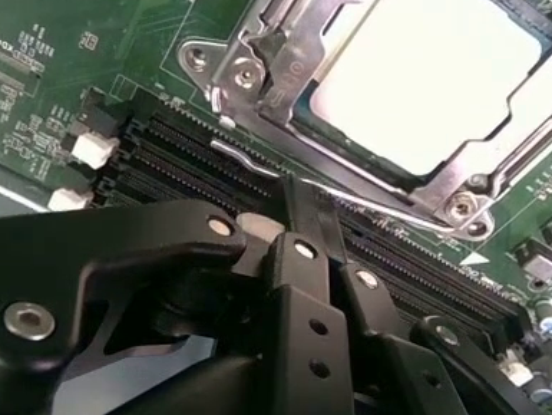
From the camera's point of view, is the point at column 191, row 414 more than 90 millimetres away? no
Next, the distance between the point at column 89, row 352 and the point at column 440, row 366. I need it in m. approx. 0.060 metres
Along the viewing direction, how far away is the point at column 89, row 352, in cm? approx. 9.3 centimetres
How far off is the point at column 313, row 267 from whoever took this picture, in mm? approx. 115 millimetres
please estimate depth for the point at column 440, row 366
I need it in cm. approx. 9.9 centimetres
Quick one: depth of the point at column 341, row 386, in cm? approx. 8.0 centimetres
